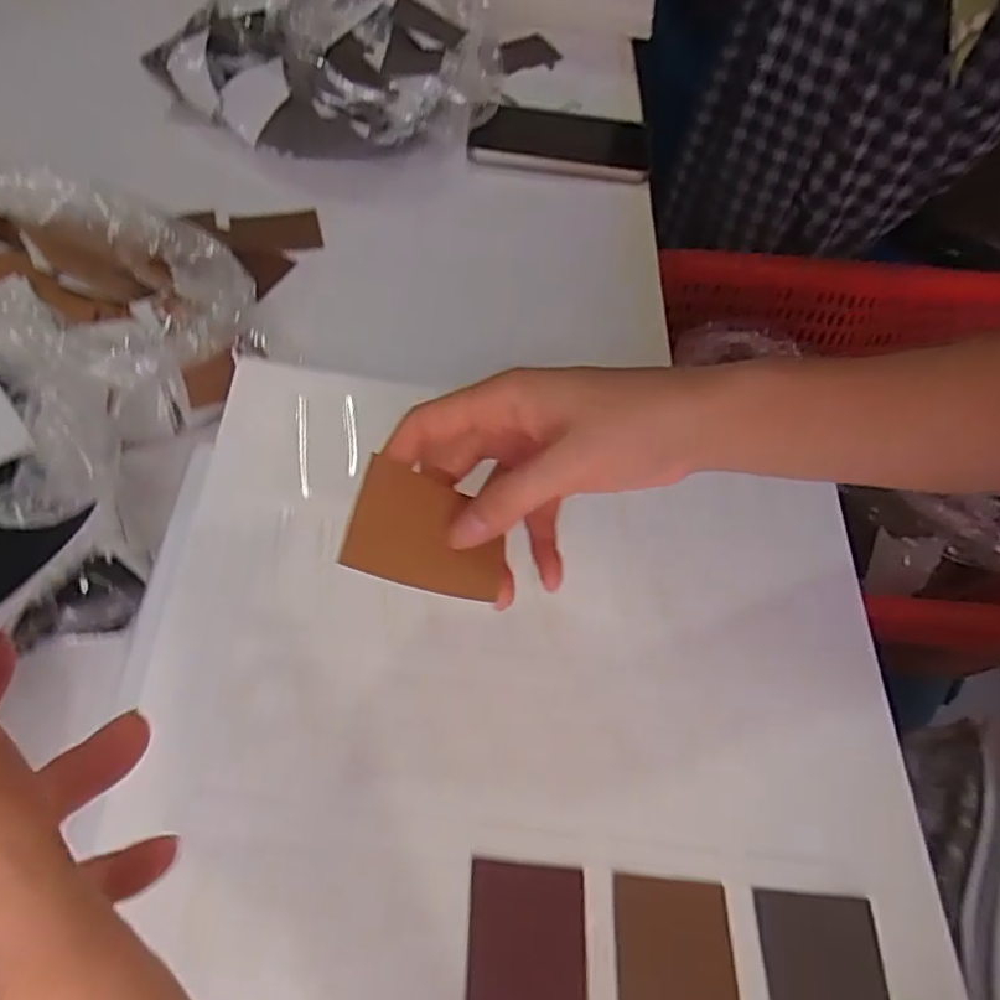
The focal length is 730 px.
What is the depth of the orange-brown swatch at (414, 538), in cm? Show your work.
Edge pixels: (347, 522), (510, 575)
Physical size ≈ 7.0 cm
Size in the image = √((510 − 347)² + (575 − 522)²) = 171 px
Distance = focal length × physical size ÷ size in the image = 730 × 7.0 ÷ 171 = 29.9 cm
